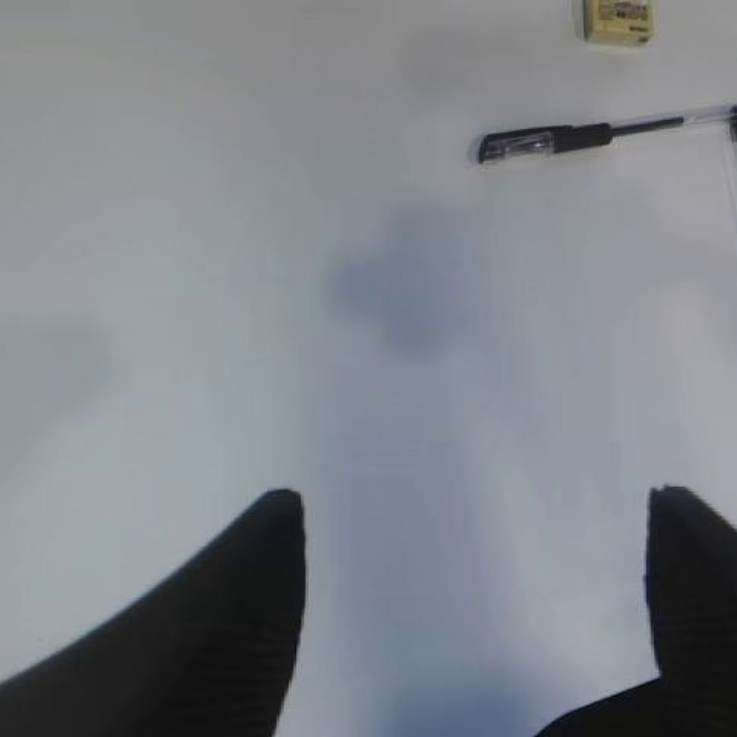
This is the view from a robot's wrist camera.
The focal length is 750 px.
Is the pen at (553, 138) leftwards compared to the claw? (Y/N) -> N
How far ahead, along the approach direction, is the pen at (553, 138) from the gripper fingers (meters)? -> 0.265
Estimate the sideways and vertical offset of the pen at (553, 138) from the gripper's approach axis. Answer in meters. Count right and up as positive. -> 0.038, 0.035
